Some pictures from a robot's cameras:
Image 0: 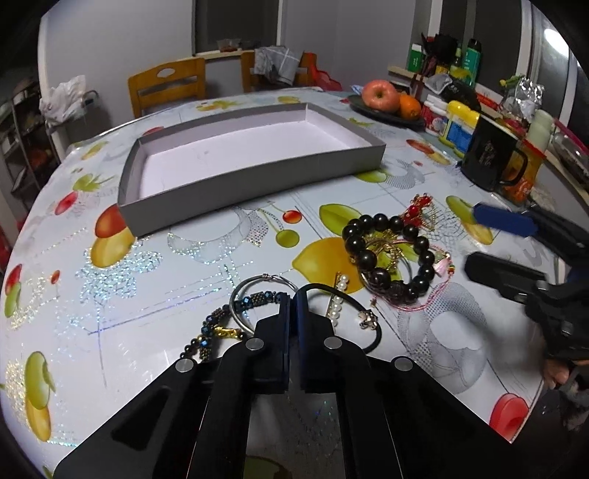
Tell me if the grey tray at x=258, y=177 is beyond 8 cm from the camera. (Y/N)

Y

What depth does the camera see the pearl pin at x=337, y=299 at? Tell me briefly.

14.5 cm.

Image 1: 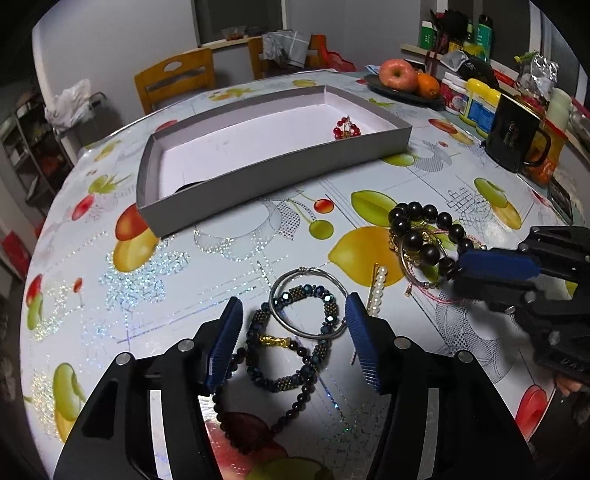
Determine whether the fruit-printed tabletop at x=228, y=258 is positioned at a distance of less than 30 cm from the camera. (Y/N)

Y

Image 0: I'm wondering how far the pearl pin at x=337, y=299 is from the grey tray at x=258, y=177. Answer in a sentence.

My estimate is 12.2 cm.

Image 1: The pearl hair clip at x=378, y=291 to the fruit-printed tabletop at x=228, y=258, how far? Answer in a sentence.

I'd say 10.6 cm.

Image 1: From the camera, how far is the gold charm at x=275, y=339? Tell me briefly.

Depth: 12.3 cm.

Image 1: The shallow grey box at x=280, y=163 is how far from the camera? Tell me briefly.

Roughly 17.7 cm.

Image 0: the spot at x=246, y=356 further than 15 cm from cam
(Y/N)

N

